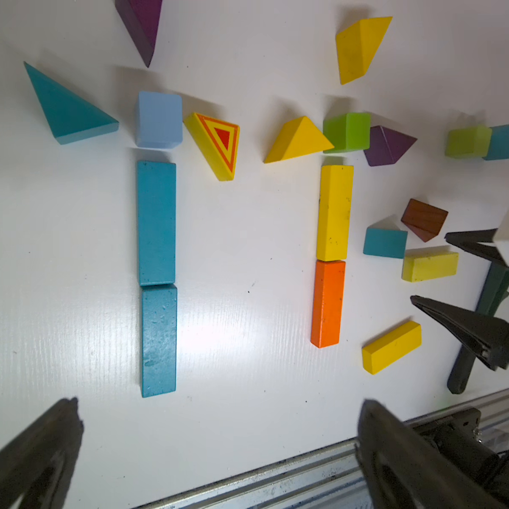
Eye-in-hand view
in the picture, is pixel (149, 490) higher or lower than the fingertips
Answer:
Pixel (149, 490) is lower in the picture.
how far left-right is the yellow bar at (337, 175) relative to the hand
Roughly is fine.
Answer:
12 cm to the right, roughly.
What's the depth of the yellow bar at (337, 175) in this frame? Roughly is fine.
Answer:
Roughly 28 cm from the viewpoint.
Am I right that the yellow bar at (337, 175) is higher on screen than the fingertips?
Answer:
Yes.
